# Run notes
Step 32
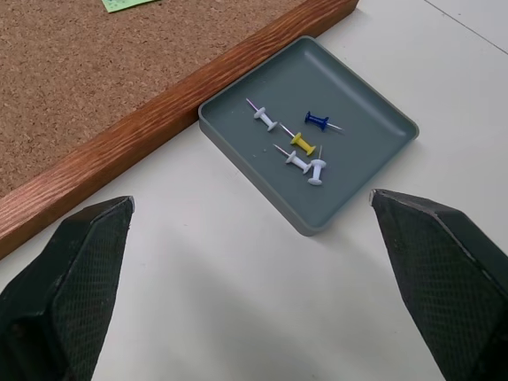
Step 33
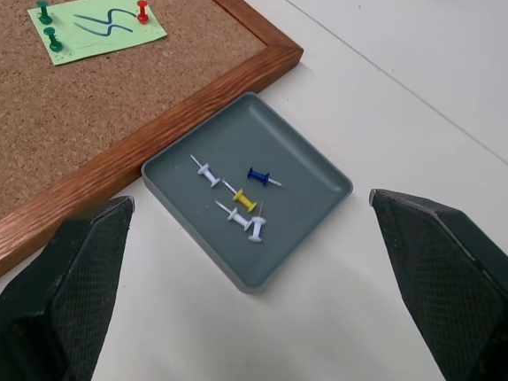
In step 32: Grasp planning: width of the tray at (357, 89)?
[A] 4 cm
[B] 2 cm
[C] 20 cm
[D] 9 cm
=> [D]
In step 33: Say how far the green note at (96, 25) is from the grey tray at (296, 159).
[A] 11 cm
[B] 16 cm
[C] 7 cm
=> [B]
